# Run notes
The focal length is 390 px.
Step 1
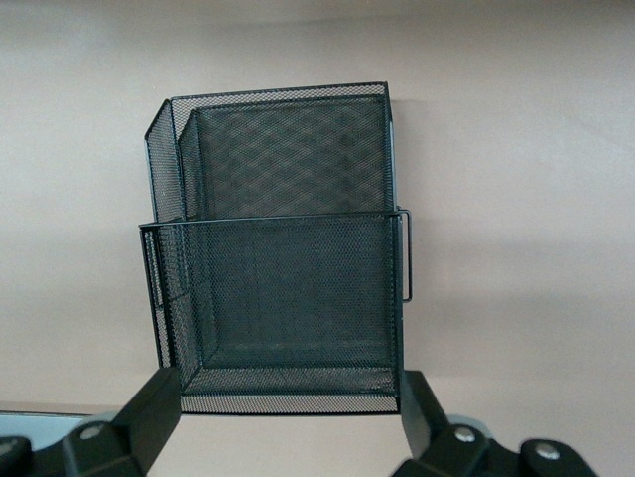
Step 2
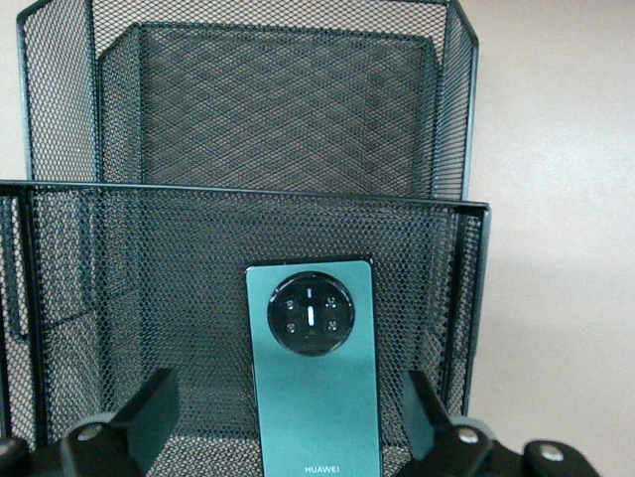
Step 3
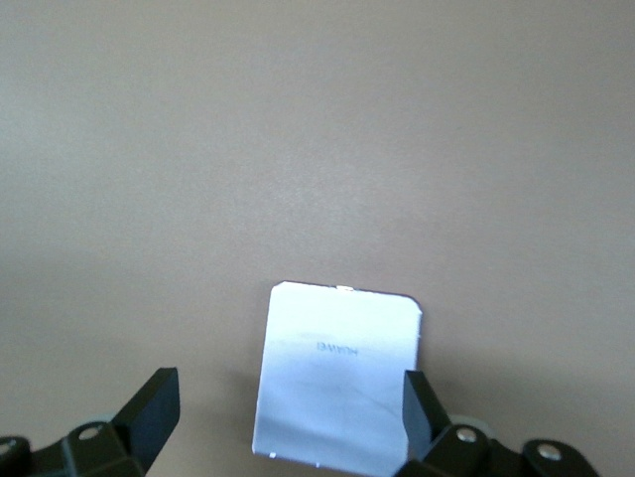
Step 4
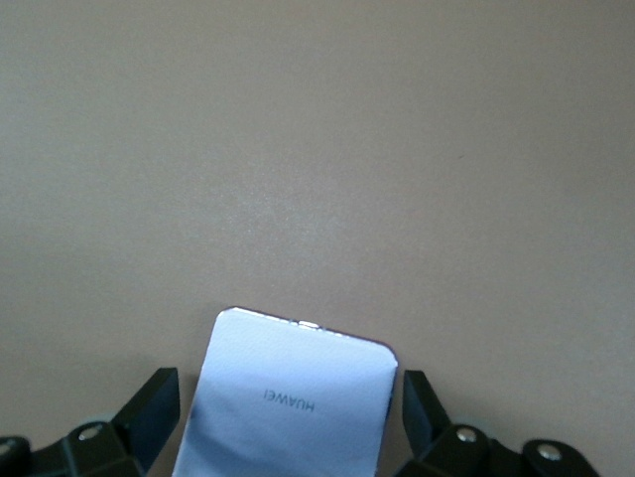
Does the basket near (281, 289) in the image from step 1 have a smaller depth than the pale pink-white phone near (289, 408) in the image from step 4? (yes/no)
no
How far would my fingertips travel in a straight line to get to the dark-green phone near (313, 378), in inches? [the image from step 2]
2.1 in
